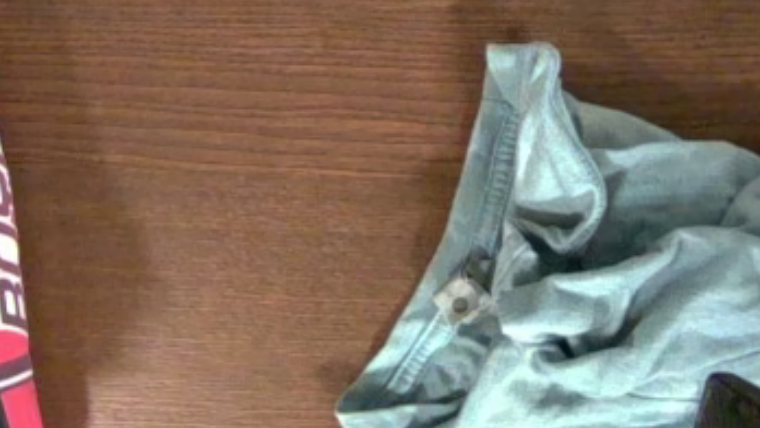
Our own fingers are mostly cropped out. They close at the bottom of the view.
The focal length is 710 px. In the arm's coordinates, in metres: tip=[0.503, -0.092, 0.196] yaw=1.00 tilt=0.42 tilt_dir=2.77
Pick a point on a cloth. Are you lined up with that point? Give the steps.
Cloth: pixel (654, 260)
Spot straight below the gripper: (398, 225)
Gap right in the picture ≈ 0.091 m
Gap up in the picture ≈ -0.006 m
Picture right, in the arm's axes = (cos(yaw), sin(yaw)) = (cos(1.00), sin(1.00)) = (0.540, 0.841)
Picture up, in the arm's axes = (-sin(yaw), cos(yaw)) = (-0.841, 0.540)
Move = gap right × picture right + gap up × picture up = 0.091 × (0.540, 0.841) + (-0.006) × (-0.841, 0.540) = (0.054, 0.073) m
Target = tip + move = (0.503, -0.092) + (0.054, 0.073) = (0.557, -0.019) m
Length of the move = √(0.054² + 0.073²) = 0.091 m
Lined up (within 0.02 m)? 0.091 ≥ 0.02, so no
